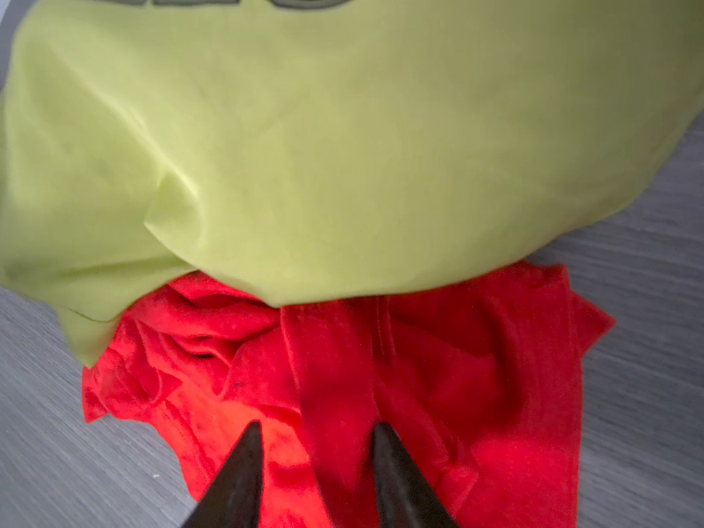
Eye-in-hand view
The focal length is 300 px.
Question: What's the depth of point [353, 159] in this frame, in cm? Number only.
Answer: 6.9

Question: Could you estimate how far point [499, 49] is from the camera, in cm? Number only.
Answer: 6.8

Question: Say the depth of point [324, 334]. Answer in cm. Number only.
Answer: 9.8

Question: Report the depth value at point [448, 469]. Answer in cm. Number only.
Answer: 11.6

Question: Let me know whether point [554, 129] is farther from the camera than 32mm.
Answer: yep

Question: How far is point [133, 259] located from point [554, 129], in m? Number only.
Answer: 0.141

